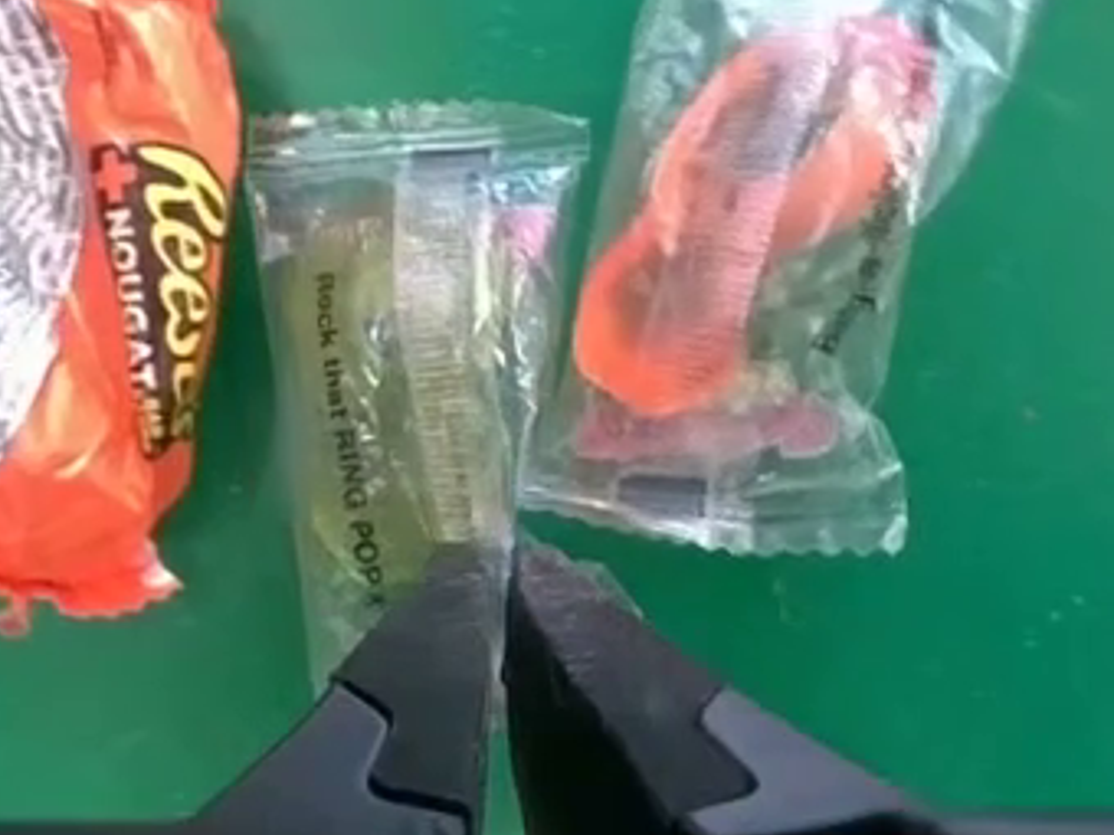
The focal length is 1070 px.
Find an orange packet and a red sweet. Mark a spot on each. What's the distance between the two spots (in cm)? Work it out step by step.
Orange packet: pixel (93, 237), depth ≈ 11.2 cm
Red sweet: pixel (781, 234), depth ≈ 10.7 cm
Gap in the image plane ≈ 7.1 cm
Depth gap = 11.2 - 10.7 = 0.5 cm
Straight-line distance = √(gap in the image plane² + depth gap²) = √(7.1² + 0.5²) = 7.1 cm
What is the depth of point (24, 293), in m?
0.112
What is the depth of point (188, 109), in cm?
11.3
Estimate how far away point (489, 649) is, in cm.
8.3
